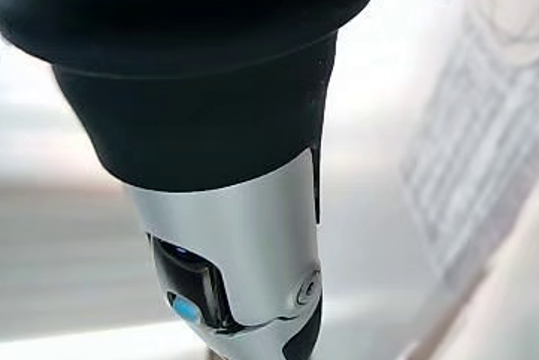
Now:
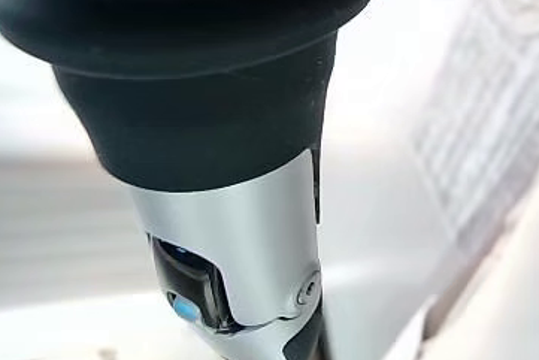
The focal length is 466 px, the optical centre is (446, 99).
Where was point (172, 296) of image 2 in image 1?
on the gripper
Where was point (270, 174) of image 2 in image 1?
on the gripper
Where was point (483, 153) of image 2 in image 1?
[471, 186]
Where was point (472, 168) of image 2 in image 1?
[460, 201]
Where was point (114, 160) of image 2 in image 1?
on the gripper
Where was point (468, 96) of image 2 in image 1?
[457, 127]
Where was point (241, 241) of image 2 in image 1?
on the gripper
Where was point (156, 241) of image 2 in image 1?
on the gripper
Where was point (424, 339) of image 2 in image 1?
out of view
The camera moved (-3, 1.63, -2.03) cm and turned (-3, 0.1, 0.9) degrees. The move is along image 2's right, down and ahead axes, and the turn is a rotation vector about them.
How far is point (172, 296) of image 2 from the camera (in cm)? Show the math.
Same point in image 1: it moves with the camera, so can't triangulate
Depth: about 6.7 cm
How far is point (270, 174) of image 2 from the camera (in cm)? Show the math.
Same point in image 1: it moves with the camera, so can't triangulate
Depth: about 6.3 cm
